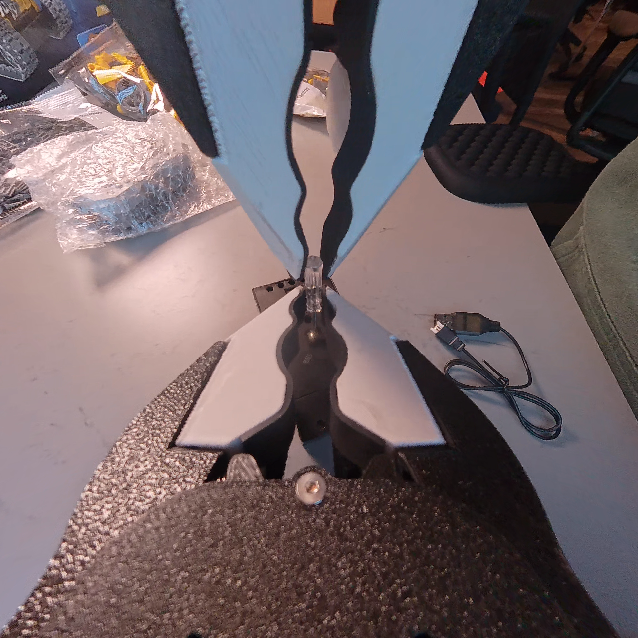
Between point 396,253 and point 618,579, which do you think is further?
point 396,253

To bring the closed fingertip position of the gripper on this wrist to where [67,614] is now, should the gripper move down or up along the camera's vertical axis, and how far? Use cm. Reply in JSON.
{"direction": "down", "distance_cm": 5.7}

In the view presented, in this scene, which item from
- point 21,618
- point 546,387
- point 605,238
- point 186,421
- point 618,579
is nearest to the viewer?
point 21,618

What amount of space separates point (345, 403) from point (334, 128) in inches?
4.21

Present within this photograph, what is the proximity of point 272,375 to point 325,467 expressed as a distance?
102 millimetres

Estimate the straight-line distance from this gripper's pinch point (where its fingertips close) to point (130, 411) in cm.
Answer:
13.6

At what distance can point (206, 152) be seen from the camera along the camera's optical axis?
0.071 meters

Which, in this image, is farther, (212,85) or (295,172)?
(295,172)

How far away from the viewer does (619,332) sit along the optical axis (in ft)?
0.623

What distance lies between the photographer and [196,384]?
0.079 meters

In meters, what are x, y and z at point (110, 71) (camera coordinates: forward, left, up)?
(0.291, 0.227, 0.269)

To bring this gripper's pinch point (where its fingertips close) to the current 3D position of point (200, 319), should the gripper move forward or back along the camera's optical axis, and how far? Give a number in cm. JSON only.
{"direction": "forward", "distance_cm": 4.4}

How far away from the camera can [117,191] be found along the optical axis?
20.6 cm

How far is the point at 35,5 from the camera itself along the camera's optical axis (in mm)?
306

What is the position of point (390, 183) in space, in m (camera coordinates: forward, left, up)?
(0.089, -0.024, 0.045)

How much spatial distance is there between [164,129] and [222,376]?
272 mm

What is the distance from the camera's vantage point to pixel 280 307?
0.115 m

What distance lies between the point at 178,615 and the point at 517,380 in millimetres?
219

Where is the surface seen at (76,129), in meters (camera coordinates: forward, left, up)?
(0.265, 0.240, 0.188)

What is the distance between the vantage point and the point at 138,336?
187mm

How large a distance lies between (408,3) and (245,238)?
0.659 ft

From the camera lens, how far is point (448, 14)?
0.193ft

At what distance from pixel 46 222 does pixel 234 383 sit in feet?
0.918

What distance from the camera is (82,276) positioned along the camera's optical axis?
0.684 feet

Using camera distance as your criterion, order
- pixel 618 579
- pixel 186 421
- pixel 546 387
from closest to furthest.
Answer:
pixel 186 421 < pixel 618 579 < pixel 546 387

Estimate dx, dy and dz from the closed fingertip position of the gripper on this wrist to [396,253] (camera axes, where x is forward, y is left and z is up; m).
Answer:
(0.088, -0.070, 0.045)
